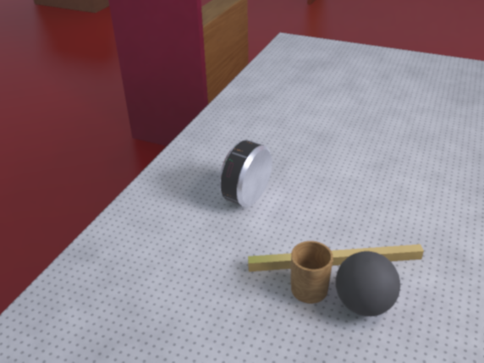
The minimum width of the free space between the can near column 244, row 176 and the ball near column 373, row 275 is 16 centimetres.
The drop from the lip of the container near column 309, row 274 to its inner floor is 5 centimetres.
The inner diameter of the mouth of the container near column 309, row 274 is 4 centimetres.
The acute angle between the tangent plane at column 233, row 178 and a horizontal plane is 66 degrees.
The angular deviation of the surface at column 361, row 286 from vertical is 39 degrees.
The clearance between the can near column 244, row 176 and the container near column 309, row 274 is 12 centimetres.
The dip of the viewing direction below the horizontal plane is 37 degrees.
